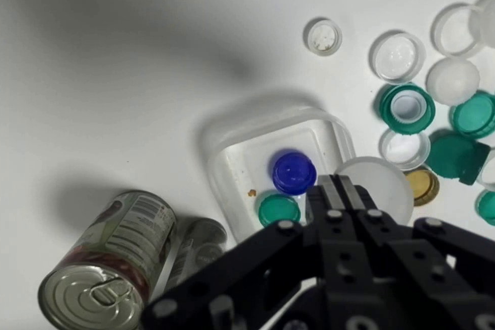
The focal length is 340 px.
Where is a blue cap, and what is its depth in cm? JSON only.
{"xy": [293, 170], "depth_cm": 31.5}
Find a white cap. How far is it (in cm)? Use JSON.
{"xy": [452, 76], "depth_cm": 28.3}
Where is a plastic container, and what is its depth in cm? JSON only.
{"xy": [276, 124], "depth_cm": 30.5}
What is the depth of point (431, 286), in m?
0.08
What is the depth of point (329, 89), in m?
0.29
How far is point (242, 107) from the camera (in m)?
0.30
